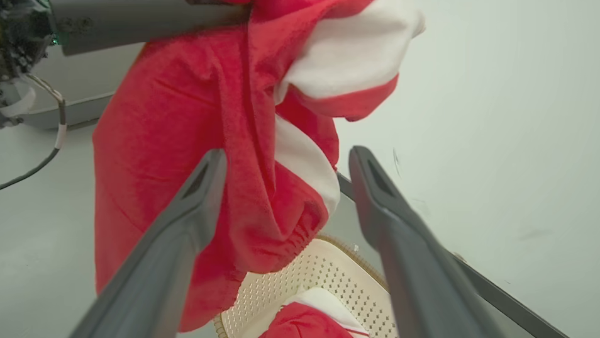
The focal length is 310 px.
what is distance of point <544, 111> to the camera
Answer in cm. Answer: 45.9 cm
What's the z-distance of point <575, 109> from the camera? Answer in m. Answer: 0.433 m
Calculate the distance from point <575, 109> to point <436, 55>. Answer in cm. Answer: 20.5 cm
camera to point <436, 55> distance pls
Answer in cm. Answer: 53.9 cm
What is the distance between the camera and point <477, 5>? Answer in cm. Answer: 46.9 cm
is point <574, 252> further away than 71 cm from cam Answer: no
